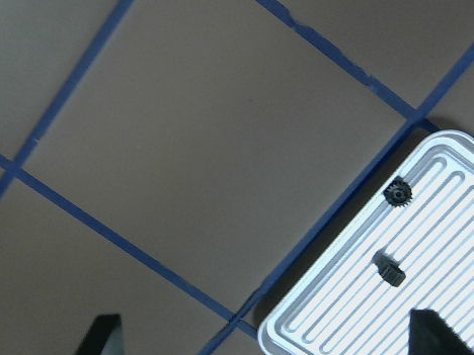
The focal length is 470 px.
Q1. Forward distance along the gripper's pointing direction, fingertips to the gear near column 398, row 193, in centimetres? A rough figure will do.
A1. 22 cm

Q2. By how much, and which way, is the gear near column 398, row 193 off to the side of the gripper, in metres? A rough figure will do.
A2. 0.13 m to the right

